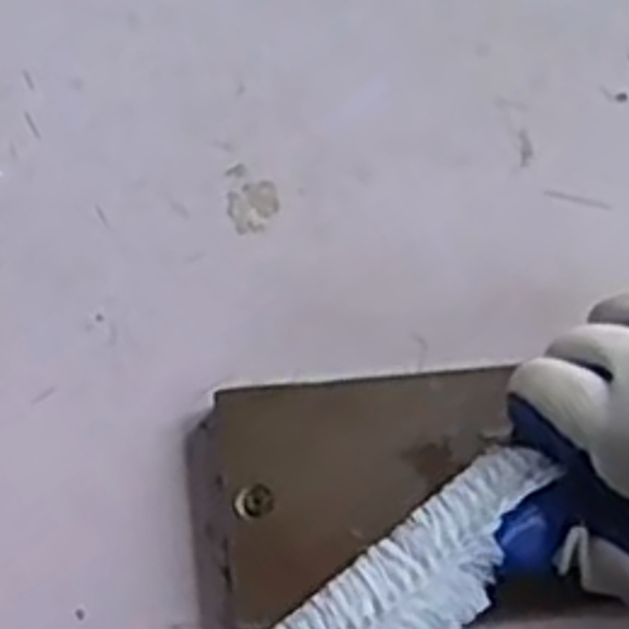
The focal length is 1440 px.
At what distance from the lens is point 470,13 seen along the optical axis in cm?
54.9

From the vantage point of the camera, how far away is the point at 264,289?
1.629 ft

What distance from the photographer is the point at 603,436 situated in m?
0.394

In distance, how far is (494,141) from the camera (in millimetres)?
523

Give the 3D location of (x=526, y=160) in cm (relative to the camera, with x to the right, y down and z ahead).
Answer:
(7.5, -5.5, 51.9)

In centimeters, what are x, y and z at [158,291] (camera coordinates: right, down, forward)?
(-5.4, -0.8, 49.5)

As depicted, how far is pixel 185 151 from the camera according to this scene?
520 mm

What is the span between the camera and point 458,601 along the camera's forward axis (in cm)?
39.8

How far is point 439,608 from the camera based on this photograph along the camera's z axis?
1.301ft

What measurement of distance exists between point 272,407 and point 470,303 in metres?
0.080

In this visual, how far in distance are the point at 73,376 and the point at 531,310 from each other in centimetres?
15.6

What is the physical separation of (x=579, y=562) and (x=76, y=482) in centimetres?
16.4

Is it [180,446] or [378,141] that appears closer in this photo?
[180,446]

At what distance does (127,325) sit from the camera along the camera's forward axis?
1.607ft

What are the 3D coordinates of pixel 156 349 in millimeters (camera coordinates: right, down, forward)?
(-54, 12, 485)

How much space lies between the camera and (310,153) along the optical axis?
52.2cm

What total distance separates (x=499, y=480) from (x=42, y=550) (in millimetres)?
152

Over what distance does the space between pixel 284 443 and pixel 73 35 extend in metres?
0.187

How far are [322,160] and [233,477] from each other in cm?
12.8
